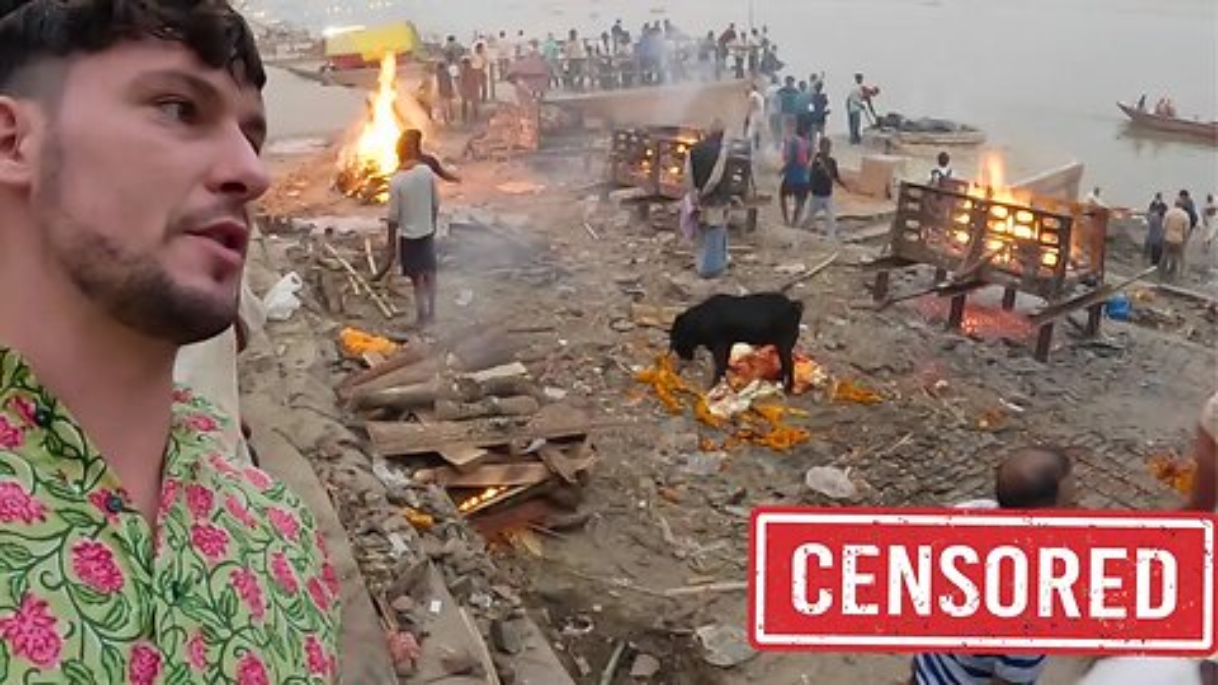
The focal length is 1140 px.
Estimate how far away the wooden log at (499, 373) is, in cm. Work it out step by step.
Opposite edges: (463, 377), (526, 368)
Real span ≈ 41.4 cm
Span in the image = √((526 − 463)² + (377 − 368)²) = 64 px
Depth = focal length × real span / span in the image = 1140 × 41.4 / 64 = 737.4 cm
